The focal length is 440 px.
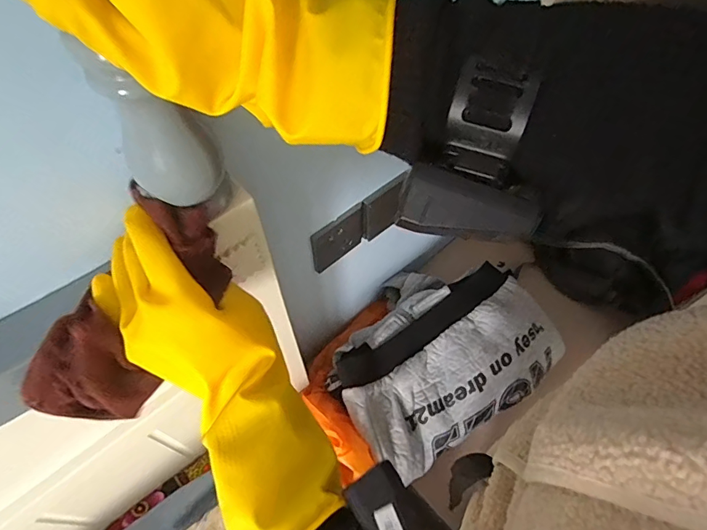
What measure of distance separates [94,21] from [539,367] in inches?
29.35

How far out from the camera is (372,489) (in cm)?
26.4

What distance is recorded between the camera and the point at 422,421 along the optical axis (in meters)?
0.716

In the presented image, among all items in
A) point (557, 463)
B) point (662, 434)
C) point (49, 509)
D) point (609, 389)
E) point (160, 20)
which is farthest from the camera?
point (49, 509)

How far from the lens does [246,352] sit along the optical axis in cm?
31.1

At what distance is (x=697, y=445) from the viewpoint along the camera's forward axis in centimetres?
15.3

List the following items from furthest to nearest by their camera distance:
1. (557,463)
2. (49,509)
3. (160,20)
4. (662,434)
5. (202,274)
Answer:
(49,509), (202,274), (557,463), (160,20), (662,434)

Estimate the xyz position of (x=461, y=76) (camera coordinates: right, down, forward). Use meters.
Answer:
(0.049, -0.085, 0.201)

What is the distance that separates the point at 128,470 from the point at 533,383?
2.025ft

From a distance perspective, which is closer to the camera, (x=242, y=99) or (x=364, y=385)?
(x=242, y=99)

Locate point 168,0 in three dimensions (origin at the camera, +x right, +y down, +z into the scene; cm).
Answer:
(-7.6, -10.8, 19.4)

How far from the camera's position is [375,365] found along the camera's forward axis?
2.403ft

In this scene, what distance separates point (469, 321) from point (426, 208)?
561 mm

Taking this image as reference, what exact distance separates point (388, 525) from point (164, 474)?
52.5 centimetres

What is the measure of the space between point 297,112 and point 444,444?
633 mm

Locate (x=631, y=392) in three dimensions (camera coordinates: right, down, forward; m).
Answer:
(0.154, 0.071, 0.233)

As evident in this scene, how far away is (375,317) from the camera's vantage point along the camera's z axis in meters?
0.883

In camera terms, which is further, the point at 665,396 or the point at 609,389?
the point at 609,389

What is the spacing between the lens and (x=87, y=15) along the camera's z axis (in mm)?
195

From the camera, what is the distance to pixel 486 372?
71.4 centimetres

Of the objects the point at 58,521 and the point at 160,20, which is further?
the point at 58,521

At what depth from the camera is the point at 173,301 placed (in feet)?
0.992

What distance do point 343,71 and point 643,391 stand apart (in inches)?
8.89
